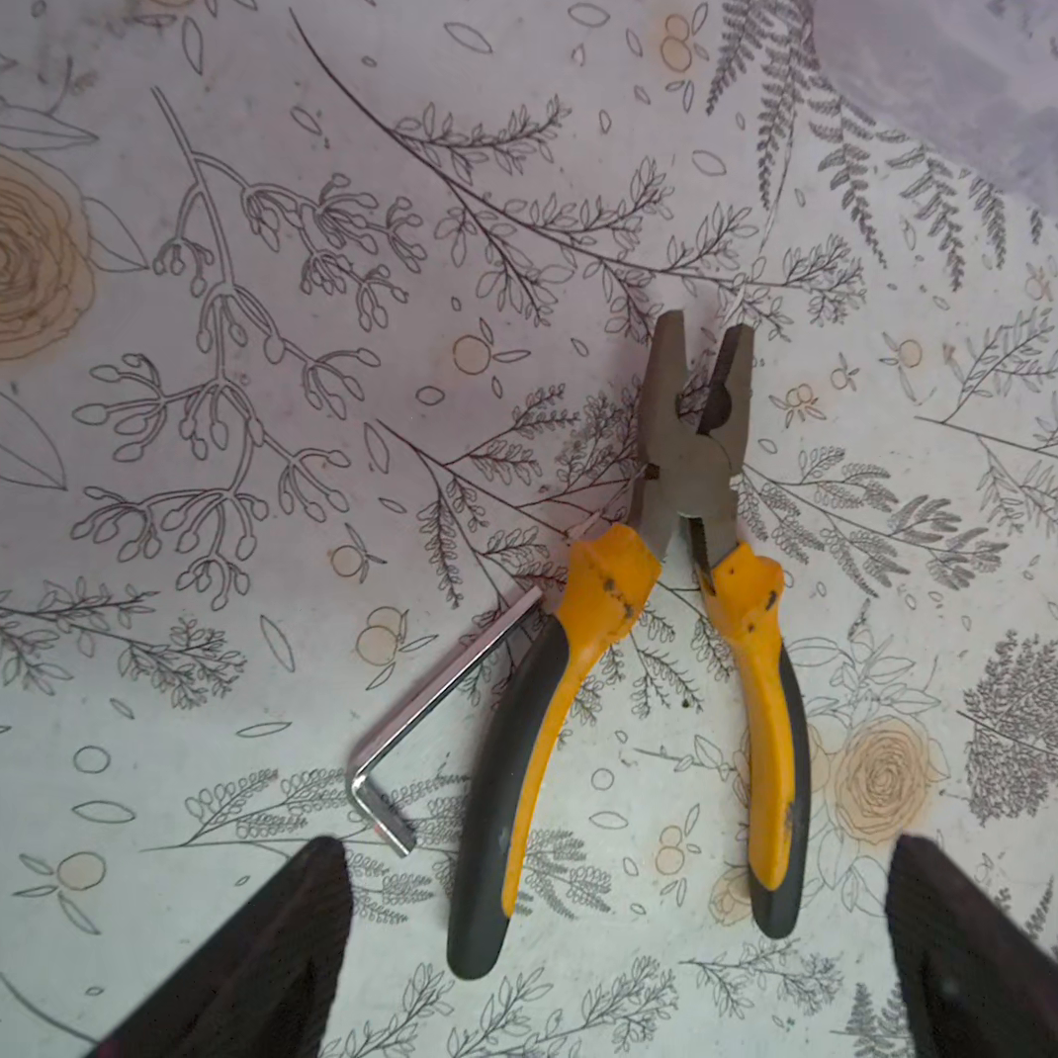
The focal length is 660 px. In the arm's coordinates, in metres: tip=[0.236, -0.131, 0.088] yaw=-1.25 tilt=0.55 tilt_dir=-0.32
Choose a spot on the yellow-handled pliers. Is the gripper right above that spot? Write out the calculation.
Yellow-handled pliers: pixel (692, 458)
Going straight down, the gripper lands at: (518, 715)
Offset right in the picture: about 0.044 m
Offset up in the picture: about 0.056 m
Picture right, in the arm's axes = (cos(yaw), sin(yaw)) = (cos(-1.25), sin(-1.25)) = (0.315, -0.949)
Picture up, in the arm's axes = (-sin(yaw), cos(yaw)) = (0.949, 0.315)
Move = offset right * picture right + offset up * picture up = 0.044 * (0.315, -0.949) + 0.056 * (0.949, 0.315) = (0.067, -0.024) m
Goal = tip + move = (0.236, -0.131) + (0.067, -0.024) = (0.303, -0.155) m
Distance to move = sqrt(0.067^2 + (-0.024)^2) = 0.071 m
Lined up (within 0.02 m)? 0.071 >= 0.02, so no
